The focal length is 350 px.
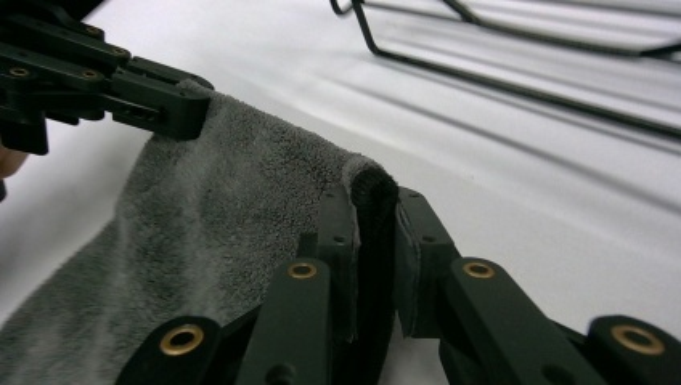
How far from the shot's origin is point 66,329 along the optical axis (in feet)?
0.495

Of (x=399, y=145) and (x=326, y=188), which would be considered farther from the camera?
(x=399, y=145)

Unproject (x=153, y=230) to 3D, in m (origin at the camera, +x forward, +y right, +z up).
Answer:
(0.162, -0.087, -0.018)

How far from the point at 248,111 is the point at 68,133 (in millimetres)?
221

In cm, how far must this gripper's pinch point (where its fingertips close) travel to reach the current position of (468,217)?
4.7

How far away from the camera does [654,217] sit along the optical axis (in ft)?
0.373

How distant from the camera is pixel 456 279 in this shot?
0.066m

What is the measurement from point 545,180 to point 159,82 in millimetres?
169

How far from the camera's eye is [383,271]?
0.092m

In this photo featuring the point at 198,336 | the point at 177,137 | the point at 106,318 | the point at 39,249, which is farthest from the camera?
the point at 39,249

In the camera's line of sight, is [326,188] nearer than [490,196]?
Yes

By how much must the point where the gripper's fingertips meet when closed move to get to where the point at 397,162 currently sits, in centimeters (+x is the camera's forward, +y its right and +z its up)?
(4.6, 1.7, 2.0)

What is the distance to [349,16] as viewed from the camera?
8.95 inches

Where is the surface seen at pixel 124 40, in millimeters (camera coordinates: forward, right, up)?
(335, -209, 147)

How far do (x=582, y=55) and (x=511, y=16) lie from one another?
43 millimetres

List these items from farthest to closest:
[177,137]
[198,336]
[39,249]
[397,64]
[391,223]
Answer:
[39,249] > [397,64] > [177,137] > [391,223] > [198,336]

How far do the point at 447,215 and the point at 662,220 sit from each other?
6.7 cm

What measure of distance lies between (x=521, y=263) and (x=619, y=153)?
5.6cm

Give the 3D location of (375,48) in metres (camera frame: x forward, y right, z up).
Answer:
(0.198, 0.020, 0.081)

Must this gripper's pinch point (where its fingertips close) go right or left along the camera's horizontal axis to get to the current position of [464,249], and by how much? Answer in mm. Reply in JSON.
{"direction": "right", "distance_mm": 38}

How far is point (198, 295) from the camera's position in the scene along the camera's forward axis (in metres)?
0.129

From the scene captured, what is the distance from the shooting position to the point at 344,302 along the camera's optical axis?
0.245ft

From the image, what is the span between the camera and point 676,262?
0.348ft

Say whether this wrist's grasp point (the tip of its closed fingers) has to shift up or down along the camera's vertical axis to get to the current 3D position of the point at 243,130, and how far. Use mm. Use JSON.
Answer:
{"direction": "up", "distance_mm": 34}

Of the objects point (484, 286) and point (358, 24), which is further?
point (358, 24)

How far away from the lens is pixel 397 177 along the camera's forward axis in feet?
0.509

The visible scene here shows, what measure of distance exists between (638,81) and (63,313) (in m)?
0.265
